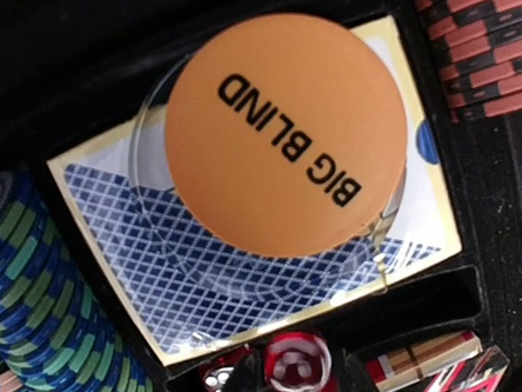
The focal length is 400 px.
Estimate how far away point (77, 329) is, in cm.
8.6
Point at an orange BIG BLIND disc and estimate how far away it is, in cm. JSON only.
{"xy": [285, 125], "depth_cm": 7.6}
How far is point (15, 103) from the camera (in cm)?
6.9
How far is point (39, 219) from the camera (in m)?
0.084
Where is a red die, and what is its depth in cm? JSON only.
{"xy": [298, 358], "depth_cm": 10.2}
